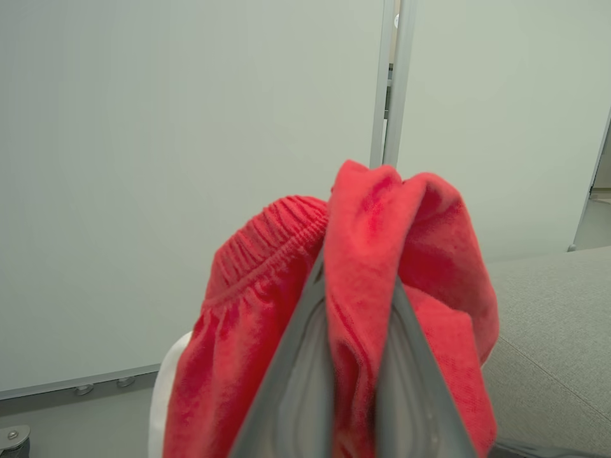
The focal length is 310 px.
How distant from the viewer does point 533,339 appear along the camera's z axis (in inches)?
17.21

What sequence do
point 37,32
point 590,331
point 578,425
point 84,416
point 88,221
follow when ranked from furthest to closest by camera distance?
point 84,416 > point 88,221 > point 37,32 > point 590,331 > point 578,425

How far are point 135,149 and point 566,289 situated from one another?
0.852 meters

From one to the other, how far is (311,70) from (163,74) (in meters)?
0.287

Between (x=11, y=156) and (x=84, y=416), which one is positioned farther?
(x=84, y=416)

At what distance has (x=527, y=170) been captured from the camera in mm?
965

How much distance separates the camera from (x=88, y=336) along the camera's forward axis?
69.4cm

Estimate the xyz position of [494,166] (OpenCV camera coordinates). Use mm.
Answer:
(596, -195, 912)

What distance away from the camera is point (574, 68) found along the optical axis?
896mm

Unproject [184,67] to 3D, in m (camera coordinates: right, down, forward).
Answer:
(-0.222, -0.300, 0.593)

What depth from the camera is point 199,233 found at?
2.292 feet

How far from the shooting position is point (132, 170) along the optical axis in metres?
0.622

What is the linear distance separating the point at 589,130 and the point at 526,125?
36.7 cm

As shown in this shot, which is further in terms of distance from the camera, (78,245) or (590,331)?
(78,245)

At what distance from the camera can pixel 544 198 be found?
1040 millimetres

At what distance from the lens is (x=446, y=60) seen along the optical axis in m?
0.752

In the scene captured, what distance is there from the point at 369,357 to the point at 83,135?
68.4cm

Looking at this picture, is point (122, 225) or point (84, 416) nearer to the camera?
point (122, 225)

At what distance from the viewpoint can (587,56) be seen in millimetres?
899

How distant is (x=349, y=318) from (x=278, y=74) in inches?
26.65

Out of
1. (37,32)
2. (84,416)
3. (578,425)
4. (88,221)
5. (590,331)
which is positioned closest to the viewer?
(578,425)

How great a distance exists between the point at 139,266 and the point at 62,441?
0.374 metres

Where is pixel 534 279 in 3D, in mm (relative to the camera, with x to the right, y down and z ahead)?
(460, 103, 577)
